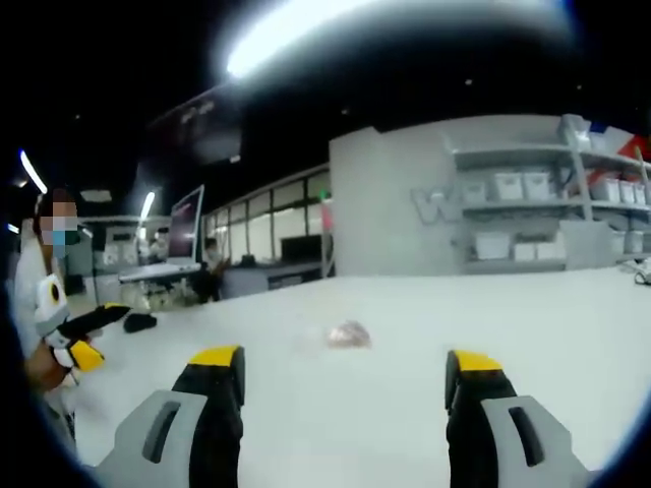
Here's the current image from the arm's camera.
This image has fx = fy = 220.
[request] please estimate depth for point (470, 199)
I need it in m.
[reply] 1.917 m
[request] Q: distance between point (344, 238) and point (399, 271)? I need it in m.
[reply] 0.881 m
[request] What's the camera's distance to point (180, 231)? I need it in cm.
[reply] 60.3 cm
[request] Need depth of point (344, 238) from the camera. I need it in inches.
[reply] 117.6 in
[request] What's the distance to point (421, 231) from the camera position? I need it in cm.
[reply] 261.6 cm
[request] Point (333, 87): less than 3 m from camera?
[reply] Yes
